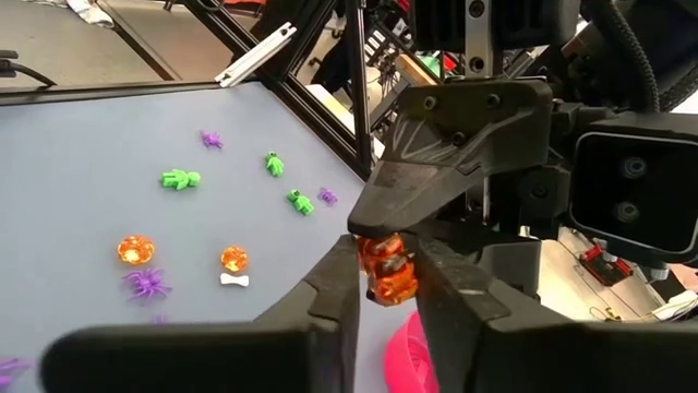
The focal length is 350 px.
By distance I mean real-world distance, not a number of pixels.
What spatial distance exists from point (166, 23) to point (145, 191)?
2.242 m

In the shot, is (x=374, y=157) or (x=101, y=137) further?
(x=374, y=157)

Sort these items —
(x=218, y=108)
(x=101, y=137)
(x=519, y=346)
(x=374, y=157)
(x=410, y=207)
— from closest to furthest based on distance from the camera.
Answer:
(x=519, y=346)
(x=410, y=207)
(x=101, y=137)
(x=218, y=108)
(x=374, y=157)

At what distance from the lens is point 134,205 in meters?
0.300

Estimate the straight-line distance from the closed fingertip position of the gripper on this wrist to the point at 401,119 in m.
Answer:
0.062

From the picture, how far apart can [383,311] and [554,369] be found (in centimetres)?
38.2

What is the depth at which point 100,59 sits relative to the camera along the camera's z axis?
1508 mm

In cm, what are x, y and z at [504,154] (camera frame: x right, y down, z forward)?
(5.5, -1.5, 12.3)

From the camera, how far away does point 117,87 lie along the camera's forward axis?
15.13 inches

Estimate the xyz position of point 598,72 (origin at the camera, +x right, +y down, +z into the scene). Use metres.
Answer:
(0.126, -0.062, 0.176)

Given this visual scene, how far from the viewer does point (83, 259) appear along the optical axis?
24.7 cm

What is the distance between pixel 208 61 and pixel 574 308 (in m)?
3.614

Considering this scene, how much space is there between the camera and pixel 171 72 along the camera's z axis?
1771mm

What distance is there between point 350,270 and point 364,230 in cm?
1.8

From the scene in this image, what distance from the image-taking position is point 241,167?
1.393ft

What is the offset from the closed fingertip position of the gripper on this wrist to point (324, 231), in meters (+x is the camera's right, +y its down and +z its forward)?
(-0.039, 0.025, 0.332)

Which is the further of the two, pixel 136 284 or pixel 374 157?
pixel 374 157

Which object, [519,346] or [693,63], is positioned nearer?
[519,346]

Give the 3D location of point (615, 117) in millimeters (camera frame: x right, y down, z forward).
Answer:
(111, -33, 144)

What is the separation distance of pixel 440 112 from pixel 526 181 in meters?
0.048

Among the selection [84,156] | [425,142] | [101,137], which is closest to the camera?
[425,142]

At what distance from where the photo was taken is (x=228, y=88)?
0.529 meters

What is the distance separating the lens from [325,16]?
55.6 centimetres

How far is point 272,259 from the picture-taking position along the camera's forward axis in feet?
1.169

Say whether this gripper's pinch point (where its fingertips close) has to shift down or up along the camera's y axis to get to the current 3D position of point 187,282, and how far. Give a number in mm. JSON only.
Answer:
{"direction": "down", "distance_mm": 50}

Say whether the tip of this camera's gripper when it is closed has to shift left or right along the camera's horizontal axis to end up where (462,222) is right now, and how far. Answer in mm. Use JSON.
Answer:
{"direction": "right", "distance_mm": 40}

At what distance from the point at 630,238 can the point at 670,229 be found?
0.013 meters
